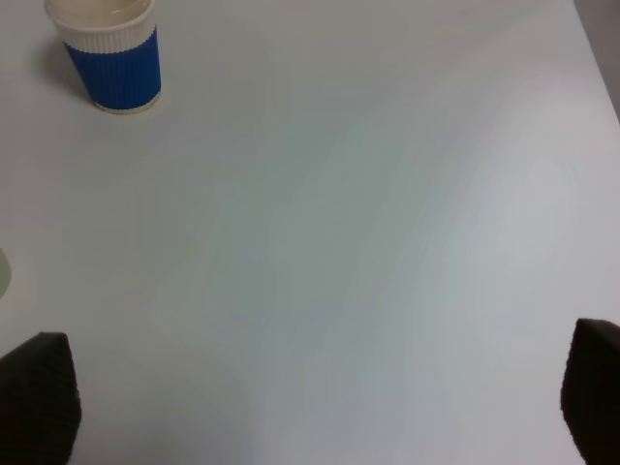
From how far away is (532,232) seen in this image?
43.9 cm

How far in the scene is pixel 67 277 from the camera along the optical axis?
39.1 cm

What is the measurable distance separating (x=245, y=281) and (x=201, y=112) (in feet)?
0.57

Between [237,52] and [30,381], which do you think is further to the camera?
[237,52]

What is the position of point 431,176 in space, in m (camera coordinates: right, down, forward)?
(0.099, -0.048, 0.467)

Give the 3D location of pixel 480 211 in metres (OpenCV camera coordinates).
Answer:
(0.132, -0.019, 0.449)

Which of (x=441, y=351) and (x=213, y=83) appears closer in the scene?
(x=441, y=351)

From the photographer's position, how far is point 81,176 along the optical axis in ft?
1.46

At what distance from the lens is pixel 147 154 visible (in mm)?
463

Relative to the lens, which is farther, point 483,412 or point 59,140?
point 59,140

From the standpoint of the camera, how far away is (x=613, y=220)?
45.2 cm

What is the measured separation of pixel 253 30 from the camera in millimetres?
571

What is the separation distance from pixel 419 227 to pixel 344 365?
0.13m

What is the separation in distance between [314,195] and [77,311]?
18.6cm

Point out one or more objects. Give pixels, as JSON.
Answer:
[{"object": "blue band", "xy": [108, 57]}]

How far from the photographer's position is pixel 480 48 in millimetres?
575

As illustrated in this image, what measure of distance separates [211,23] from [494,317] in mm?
386

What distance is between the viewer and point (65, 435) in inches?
4.44
